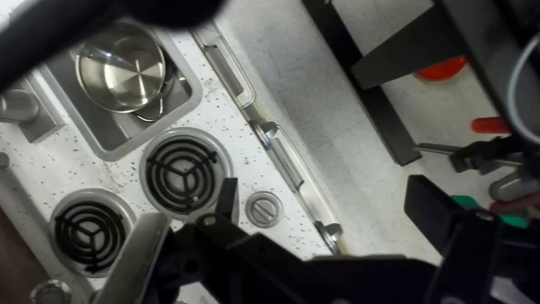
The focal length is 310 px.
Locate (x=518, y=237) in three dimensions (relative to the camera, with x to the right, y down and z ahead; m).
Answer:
(0.089, 0.031, 0.111)

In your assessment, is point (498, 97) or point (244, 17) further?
point (244, 17)

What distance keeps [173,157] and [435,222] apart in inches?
14.96

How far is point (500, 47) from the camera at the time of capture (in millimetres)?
282

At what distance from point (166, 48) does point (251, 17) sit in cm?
63.6

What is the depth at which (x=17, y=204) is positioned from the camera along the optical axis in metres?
0.469

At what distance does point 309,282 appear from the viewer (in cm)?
7.4

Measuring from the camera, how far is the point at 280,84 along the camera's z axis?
1.009 metres

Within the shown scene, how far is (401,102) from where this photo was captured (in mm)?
958

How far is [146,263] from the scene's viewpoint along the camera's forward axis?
9.1cm

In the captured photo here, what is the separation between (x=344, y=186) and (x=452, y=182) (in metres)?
0.350

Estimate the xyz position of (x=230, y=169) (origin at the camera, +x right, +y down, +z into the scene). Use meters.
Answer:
(-0.056, 0.024, 0.447)

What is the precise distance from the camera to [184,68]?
0.439 m

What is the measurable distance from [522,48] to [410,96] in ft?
2.341

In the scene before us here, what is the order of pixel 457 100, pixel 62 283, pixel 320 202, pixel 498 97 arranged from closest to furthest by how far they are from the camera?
pixel 498 97, pixel 62 283, pixel 320 202, pixel 457 100

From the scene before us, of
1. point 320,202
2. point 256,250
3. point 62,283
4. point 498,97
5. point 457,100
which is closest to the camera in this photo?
point 256,250

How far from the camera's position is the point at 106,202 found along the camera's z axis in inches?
17.98

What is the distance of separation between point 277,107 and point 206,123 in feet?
1.958

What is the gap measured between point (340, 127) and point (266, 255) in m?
0.948

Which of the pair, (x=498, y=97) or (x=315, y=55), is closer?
(x=498, y=97)

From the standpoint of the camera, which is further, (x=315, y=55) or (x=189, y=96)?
(x=315, y=55)

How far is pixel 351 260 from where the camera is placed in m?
0.095

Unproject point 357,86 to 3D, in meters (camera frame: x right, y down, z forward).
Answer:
(0.273, -0.207, 0.963)
